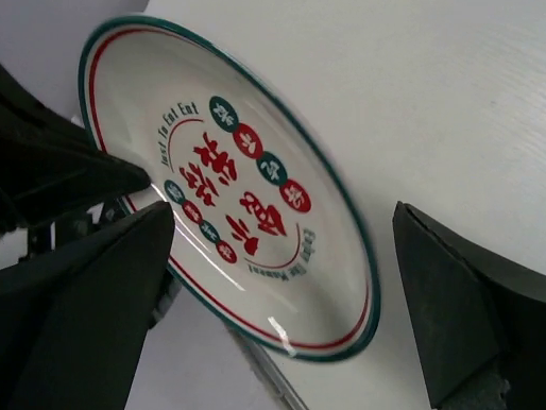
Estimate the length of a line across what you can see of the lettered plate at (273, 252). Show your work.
Physical size ~ 18.4 cm
Edge pixels: (109, 21), (351, 354)
Size in the image = sqrt((351 - 109)**2 + (354 - 21)**2) = 412 px
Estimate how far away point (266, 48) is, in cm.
51.6
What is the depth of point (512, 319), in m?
0.068
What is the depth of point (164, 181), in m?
0.263
